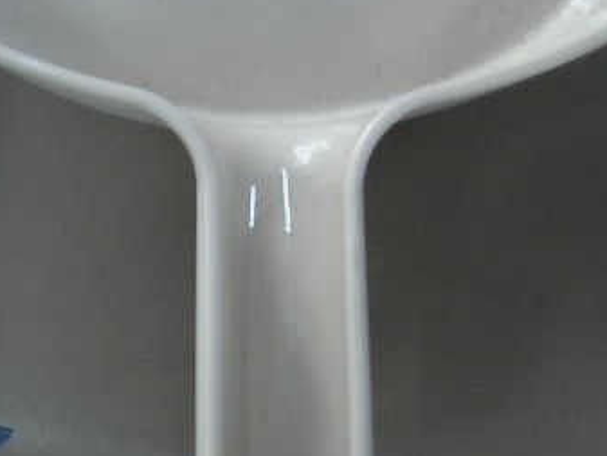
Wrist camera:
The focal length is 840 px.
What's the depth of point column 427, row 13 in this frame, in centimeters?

23.7 centimeters

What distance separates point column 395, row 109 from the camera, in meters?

0.183 meters

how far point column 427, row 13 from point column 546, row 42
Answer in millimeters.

34 millimeters

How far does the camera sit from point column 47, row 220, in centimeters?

23.4 centimeters

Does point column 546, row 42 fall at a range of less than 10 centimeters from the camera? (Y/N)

N

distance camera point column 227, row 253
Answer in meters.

0.166 meters

